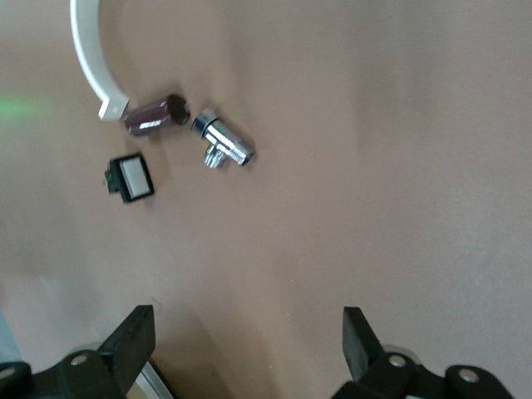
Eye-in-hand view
Q: What lateral offset do the fingertips have to make up to be aligned with the white curved clip? Reply in plain English.
A: The sideways correction needed to align the end effector with the white curved clip is 152 mm to the left.
Q: How much lateral travel brings the tool tip in line with the metal fitting? Reply in plain English.
A: The horizontal offset in the image from the tool tip to the metal fitting is 26 mm to the left.
Q: How much farther forward along the gripper's pointing direction is the metal fitting than the fingertips? Reply in plain English.
A: Depth-wise, along the approach, the metal fitting lies in front of the fingers by 122 mm.
Q: What advance is still needed to bring the fingertips level with the white curved clip? Reply in plain English.
A: Along where the gripper points, the separation between its tips and the white curved clip is 175 mm.
